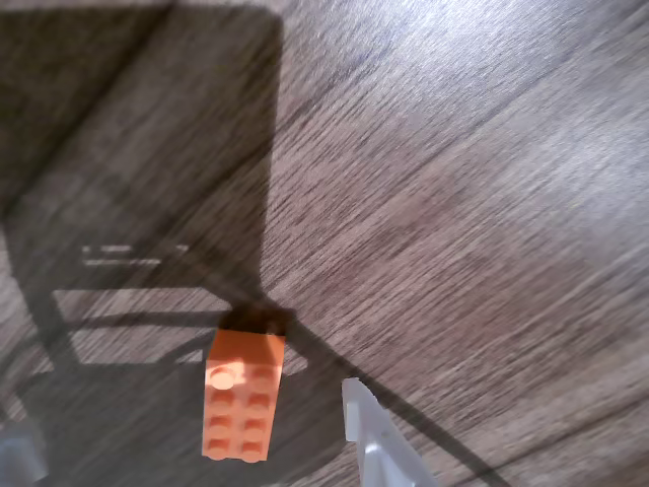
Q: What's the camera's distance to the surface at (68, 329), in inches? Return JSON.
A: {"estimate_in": 3.6}
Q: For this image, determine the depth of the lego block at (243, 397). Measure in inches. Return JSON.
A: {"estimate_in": 3.4}
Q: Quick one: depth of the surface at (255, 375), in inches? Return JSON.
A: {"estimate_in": 3.3}
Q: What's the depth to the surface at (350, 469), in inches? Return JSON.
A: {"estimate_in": 4.6}
